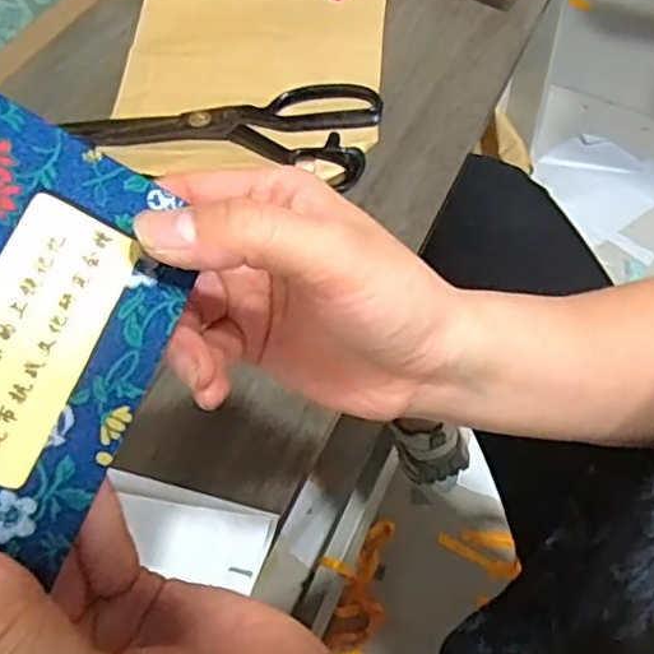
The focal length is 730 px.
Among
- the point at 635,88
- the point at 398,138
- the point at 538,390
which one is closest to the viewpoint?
the point at 538,390

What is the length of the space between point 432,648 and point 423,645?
0.043 ft

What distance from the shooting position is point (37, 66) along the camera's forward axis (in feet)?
1.890

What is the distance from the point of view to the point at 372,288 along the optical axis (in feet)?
0.748

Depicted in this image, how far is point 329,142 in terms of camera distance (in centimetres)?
51.7

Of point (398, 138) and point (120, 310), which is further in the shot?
point (398, 138)

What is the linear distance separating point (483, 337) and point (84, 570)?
0.148 meters

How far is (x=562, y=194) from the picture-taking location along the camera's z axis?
1320 millimetres

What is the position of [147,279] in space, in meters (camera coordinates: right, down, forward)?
(-0.053, -0.015, 0.224)

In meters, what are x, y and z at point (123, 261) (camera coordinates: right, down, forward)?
(-0.060, -0.020, 0.222)

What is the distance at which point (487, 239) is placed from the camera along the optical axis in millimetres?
540

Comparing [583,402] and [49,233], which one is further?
[583,402]

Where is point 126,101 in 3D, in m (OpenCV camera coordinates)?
(-0.154, -0.177, 0.567)

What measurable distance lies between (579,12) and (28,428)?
165.0 centimetres

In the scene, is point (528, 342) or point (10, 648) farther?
point (528, 342)

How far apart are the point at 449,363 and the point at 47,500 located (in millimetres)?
133

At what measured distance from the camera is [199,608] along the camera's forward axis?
0.783 feet

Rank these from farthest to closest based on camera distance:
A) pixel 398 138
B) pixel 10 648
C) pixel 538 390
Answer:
pixel 398 138, pixel 538 390, pixel 10 648

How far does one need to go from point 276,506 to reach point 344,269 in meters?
0.239

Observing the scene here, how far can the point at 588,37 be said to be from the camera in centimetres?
148.5

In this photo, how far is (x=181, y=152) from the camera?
1.742 ft

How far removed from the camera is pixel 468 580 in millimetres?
1103

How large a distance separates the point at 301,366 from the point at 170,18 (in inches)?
17.29
